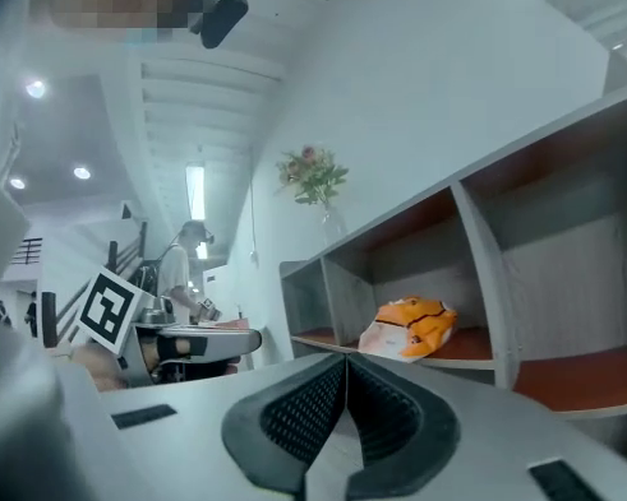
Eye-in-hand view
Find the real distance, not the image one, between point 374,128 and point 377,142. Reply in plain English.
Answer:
Roughly 4.7 cm in a straight line.
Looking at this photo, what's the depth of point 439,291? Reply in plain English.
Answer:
Point 439,291 sits about 30.8 cm away.
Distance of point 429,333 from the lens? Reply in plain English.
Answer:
I'd say 21.2 cm.
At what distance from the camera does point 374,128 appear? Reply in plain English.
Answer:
Roughly 45.4 cm from the viewpoint.
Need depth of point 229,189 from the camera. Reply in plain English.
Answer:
268.7 cm or so.
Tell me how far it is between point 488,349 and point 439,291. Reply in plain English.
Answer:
About 16.0 cm.
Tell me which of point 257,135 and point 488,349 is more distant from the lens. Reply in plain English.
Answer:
That's point 257,135.
